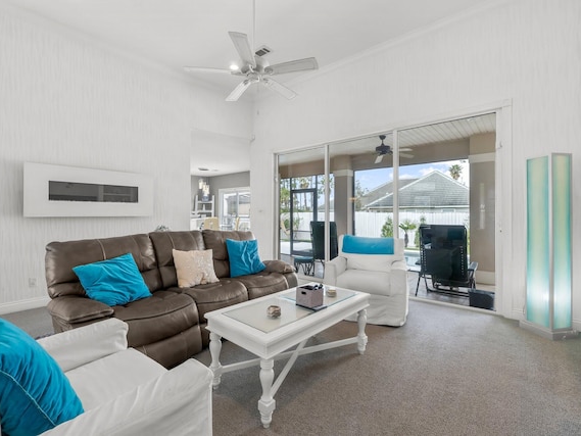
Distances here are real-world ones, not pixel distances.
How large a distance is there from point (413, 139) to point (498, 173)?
1.10 m

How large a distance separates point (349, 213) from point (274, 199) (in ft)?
5.09

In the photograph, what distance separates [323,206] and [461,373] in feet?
10.6

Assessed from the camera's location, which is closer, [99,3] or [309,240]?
[99,3]

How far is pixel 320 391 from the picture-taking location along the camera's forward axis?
192 centimetres

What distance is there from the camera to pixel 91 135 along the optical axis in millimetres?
3899

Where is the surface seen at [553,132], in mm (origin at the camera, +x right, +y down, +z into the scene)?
(2592, -846, 3038)

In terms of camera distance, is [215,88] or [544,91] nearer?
[544,91]

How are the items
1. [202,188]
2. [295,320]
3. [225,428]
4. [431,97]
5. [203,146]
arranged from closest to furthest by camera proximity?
[225,428]
[295,320]
[431,97]
[203,146]
[202,188]

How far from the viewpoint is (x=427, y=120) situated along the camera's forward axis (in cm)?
382

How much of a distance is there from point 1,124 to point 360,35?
4.42 m

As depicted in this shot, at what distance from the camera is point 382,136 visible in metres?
4.32

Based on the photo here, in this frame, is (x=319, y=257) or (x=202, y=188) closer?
(x=319, y=257)

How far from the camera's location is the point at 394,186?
4.17m

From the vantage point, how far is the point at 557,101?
3.02m

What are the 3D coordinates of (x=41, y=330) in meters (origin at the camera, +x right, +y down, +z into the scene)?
(-2.44, 1.10, 2.82)

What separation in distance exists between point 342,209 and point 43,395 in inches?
170

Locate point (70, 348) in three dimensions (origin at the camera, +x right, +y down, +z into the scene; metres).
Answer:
(-1.03, 0.61, 1.36)

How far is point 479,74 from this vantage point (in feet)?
11.3

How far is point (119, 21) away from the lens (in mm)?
3550

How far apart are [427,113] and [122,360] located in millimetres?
4029

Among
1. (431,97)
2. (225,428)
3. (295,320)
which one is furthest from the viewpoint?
(431,97)

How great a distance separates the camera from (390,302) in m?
3.04
